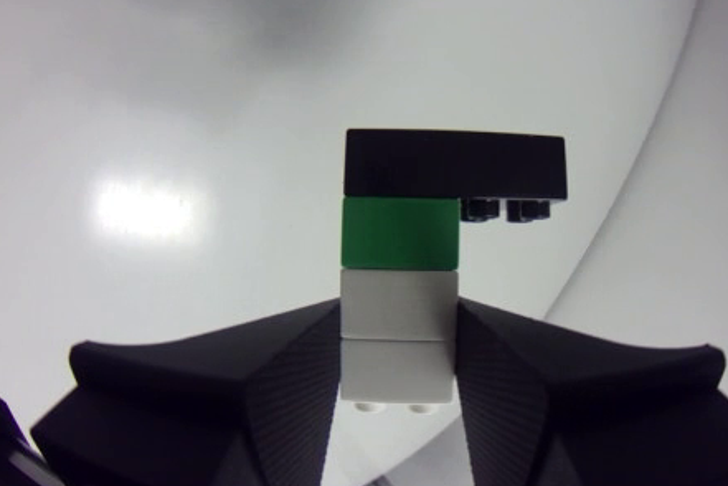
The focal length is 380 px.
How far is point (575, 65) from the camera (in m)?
0.323
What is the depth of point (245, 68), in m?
0.157
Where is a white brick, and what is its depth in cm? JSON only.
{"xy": [398, 304], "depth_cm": 10.1}
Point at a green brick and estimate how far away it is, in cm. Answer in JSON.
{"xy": [401, 235], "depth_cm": 10.3}
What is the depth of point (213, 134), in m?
0.164
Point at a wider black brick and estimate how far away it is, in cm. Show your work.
Pixel: (456, 162)
Edges: (455, 197), (457, 131)
Size in the image = √((457 − 455)² + (197 − 131)²) = 66 px
Actual size ≈ 1.8 cm
Distance = focal length × actual size ÷ size in the image = 380 × 1.8 ÷ 66 = 10.4 cm
